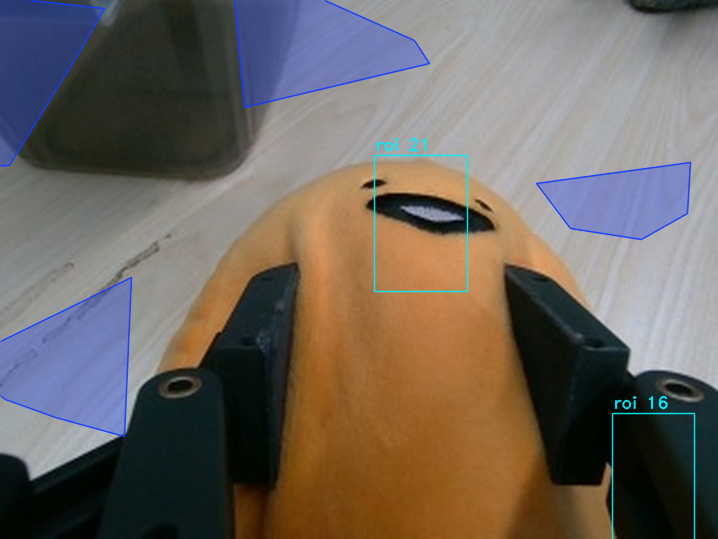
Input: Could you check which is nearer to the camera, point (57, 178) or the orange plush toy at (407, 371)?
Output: the orange plush toy at (407, 371)
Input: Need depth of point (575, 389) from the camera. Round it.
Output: 0.07 metres
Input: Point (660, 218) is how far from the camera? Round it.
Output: 0.24 metres
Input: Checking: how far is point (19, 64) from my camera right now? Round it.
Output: 0.19 metres
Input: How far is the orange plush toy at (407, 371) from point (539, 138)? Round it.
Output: 0.23 metres
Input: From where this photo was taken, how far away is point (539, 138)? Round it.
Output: 0.27 metres
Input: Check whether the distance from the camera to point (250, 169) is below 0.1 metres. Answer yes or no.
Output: no
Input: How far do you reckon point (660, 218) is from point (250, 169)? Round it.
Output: 0.21 metres
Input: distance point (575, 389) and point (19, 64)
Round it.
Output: 0.23 metres
